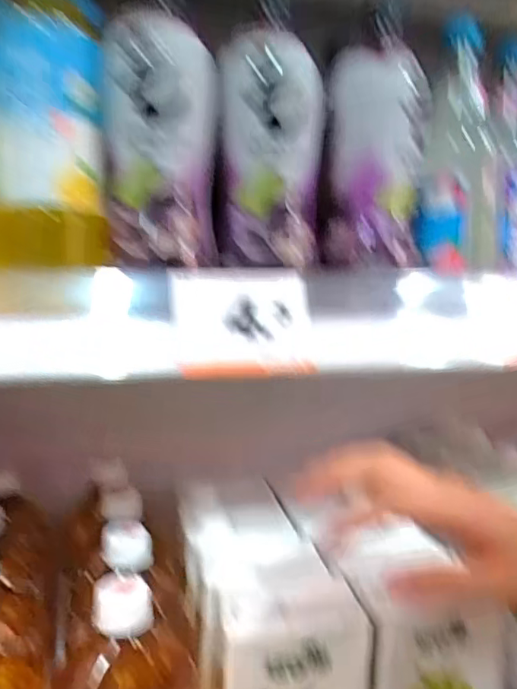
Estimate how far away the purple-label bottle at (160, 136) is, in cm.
33.7
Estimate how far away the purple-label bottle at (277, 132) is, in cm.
35.8
